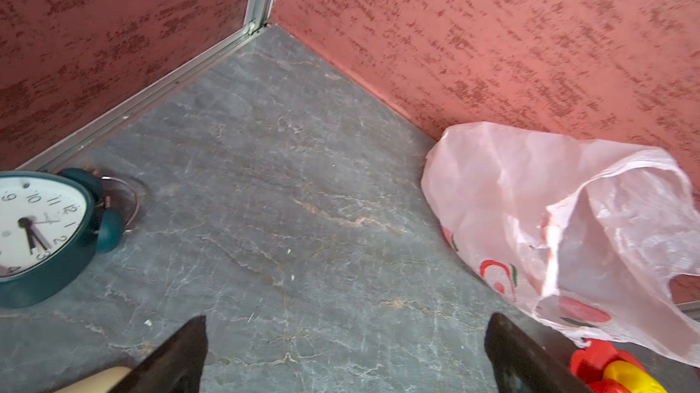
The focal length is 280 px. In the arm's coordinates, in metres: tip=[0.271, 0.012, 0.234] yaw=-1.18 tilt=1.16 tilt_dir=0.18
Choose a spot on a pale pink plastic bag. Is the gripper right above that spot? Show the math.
Pale pink plastic bag: at (513, 206)
Spot straight below the gripper: (235, 375)
Gap right in the image ≈ 0.268 m
Gap up in the image ≈ 0.155 m
Image right, in the arm's axes = (cos(yaw), sin(yaw)) = (cos(-1.18), sin(-1.18)) = (0.381, -0.925)
Image up, in the arm's axes = (-sin(yaw), cos(yaw)) = (0.925, 0.381)
Move = gap right × image right + gap up × image up = 0.268 × (0.381, -0.925) + 0.155 × (0.925, 0.381) = (0.245, -0.189) m
New position = tip + move = (0.271, 0.012) + (0.245, -0.189) = (0.516, -0.177) m
Length of the move = √(0.245² + (-0.189)²) = 0.309 m
Lined up (within 0.02 m)? 0.309 ≥ 0.02, so no
